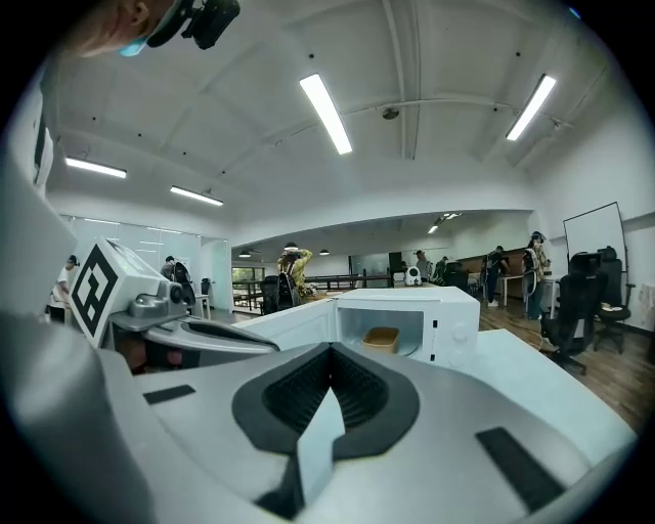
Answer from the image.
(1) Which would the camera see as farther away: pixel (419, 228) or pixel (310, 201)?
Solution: pixel (419, 228)
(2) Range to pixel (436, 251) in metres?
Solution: 4.37 meters
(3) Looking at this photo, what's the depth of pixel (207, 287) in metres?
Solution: 4.21 meters
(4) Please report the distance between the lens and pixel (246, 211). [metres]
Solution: 4.24 meters
